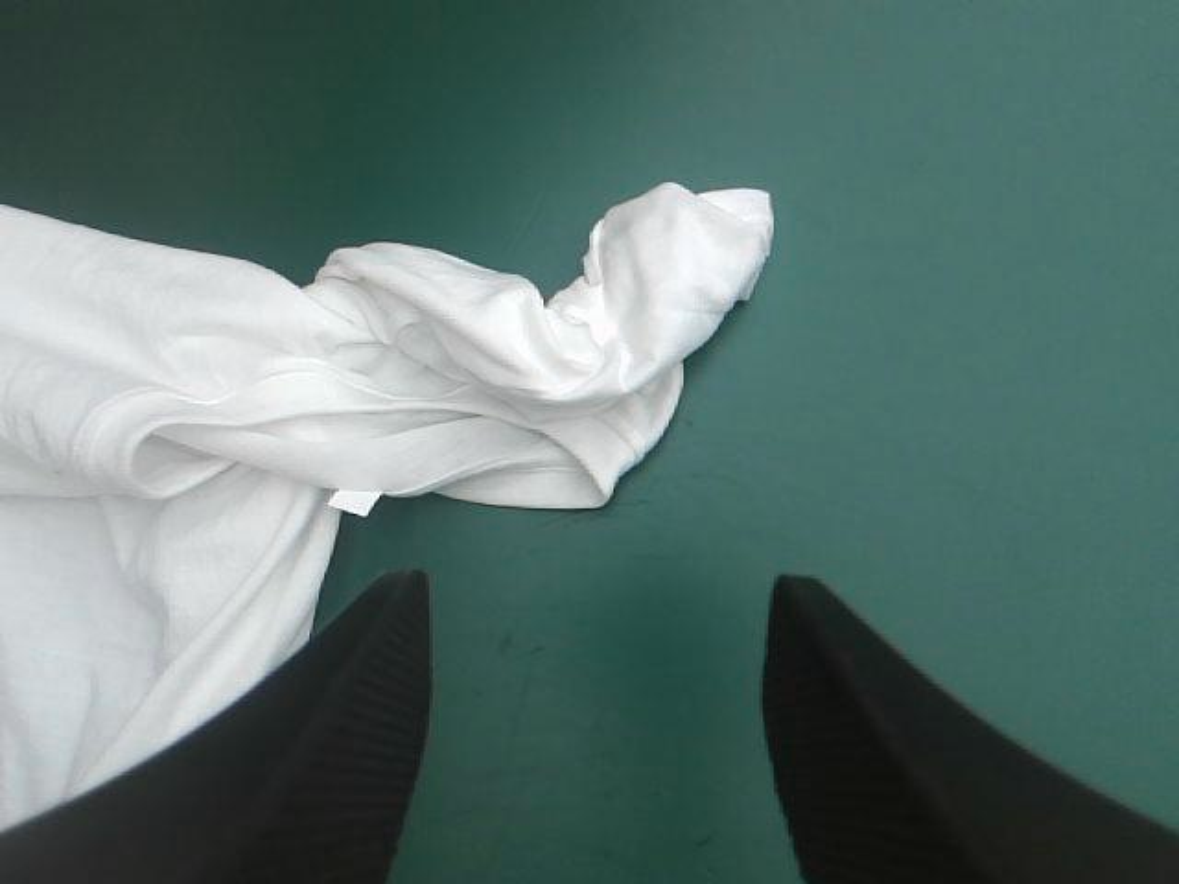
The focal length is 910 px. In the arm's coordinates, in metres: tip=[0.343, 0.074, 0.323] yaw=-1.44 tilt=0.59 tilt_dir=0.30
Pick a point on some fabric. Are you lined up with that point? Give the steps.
Fabric: pixel (194, 396)
Going straight down, the gripper lands at: (653, 613)
Offset right in the picture ≈ -0.191 m
Offset up in the picture ≈ 0.085 m
Picture right, in the arm's axes = (cos(yaw), sin(yaw)) = (cos(-1.44), sin(-1.44)) = (0.130, -0.991)
Picture up, in the arm's axes = (-sin(yaw), cos(yaw)) = (0.991, 0.130)
Move = offset right × picture right + offset up × picture up = -0.191 × (0.130, -0.991) + 0.085 × (0.991, 0.130) = (0.059, 0.200) m
Goal = tip + move = (0.343, 0.074) + (0.059, 0.200) = (0.402, 0.274) m
Length of the move = √(0.059² + 0.200²) = 0.209 m
Lined up (within 0.02 m)? 0.209 ≥ 0.02, so no
